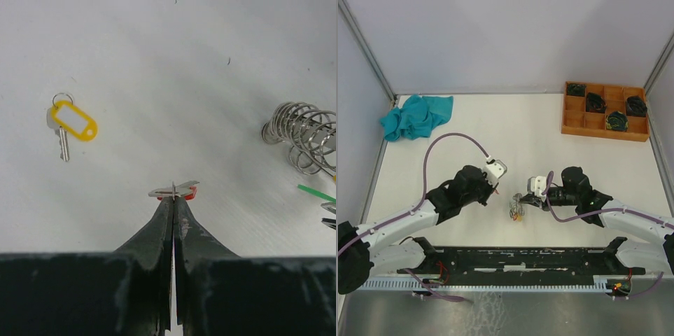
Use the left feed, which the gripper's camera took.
Input: In this picture, how far from the camera is the spot at pixel (335, 111) (millimetres)? Tell me briefly.
Output: Somewhere near 228 millimeters.
Input: Not the pixel distance, the real one: how far is the spot at pixel (128, 213) from the yellow tag at pixel (70, 123) (millimetres)? Tell me briefly.
Output: approx 98 millimeters
Input: What's the distance to the yellow tag at pixel (70, 123) from the camera position (millimetres)? Tell me briefly.
Output: Depth: 254 millimeters.
Input: So how far away from us is the spot at pixel (222, 82) in this picture (millimetres)? Tell me briefly.
Output: Depth: 242 millimeters.
